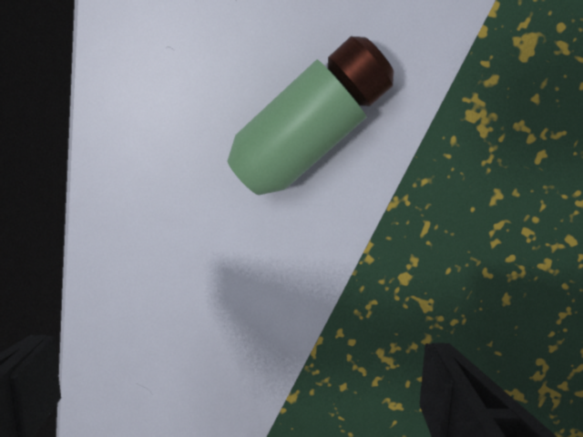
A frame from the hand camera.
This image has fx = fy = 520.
How far would I have to move to get from pixel (208, 48) to the plug at (310, 116) in a straight line? No need to be exact. Answer: 0.04 m
How far would I have to move to get from pixel (268, 116) to pixel (209, 432) in a straight line? No need to be exact. Answer: 0.12 m
How far would I have to move to get from pixel (544, 384) to pixel (196, 265) in a straight line? No need to be exact. Answer: 0.13 m
How far would I have to move to get from pixel (556, 246) to pixel (1, 137) in a straight line? No need to be exact. Answer: 0.58 m
What's the z-distance of pixel (544, 384) from the camera? No need to be exact. Answer: 0.18 m
Pixel (209, 432) vs pixel (208, 48): is the first one nearer the camera? Reply YES or NO. Answer: NO
camera to the plug at (310, 116) distance pls
No need to be exact. Answer: 0.14 m
How far does the camera sit from pixel (556, 246)? No need to be exact. Answer: 0.17 m
